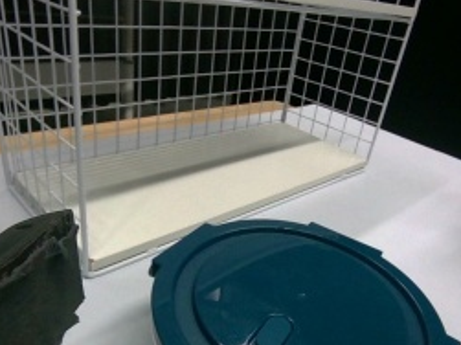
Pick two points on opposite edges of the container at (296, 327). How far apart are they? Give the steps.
Real span ≈ 14.1 cm
Opposite edges: (153, 325), (441, 325)
Span in pixels = 441 − 153 = 288 px
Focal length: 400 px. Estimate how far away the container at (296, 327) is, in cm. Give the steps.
Depth = focal length × real span ÷ span in pixels = 400 × 14.1 ÷ 288 = 19.6 cm
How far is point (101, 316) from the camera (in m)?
0.26
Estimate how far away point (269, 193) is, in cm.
41.6
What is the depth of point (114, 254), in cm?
29.9
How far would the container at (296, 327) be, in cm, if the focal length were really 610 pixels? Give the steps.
Depth = focal length × real span ÷ span in pixels = 610 × 14.1 ÷ 288 = 29.9 cm
